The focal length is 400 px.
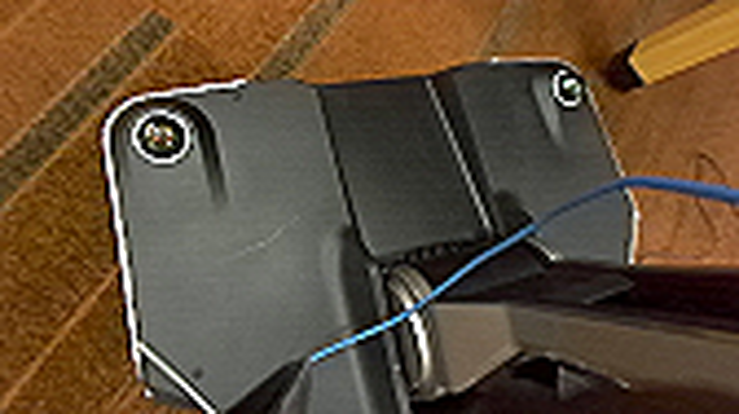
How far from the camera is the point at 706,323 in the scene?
17.8cm

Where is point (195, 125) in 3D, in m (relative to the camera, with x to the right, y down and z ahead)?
(-0.176, -0.083, 0.406)

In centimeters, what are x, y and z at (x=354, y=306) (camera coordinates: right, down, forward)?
(-1.5, 10.0, 40.5)

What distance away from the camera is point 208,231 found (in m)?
0.40

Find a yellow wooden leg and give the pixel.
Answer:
(675,46)

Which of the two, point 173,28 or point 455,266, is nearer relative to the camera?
point 455,266

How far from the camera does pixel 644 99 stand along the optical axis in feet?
3.44

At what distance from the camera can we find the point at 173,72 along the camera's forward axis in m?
0.68

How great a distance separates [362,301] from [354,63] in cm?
54.4

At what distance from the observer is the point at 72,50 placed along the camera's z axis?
63.9 centimetres

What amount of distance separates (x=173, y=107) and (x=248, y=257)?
0.555ft

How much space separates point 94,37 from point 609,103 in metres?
1.11

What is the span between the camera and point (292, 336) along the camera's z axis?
0.39m

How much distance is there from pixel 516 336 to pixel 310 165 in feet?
0.86

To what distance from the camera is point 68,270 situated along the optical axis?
1.962ft

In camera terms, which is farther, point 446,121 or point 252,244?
point 446,121

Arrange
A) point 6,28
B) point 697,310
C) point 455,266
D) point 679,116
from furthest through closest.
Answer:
1. point 679,116
2. point 6,28
3. point 455,266
4. point 697,310

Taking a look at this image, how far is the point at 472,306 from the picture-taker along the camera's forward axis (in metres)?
0.31
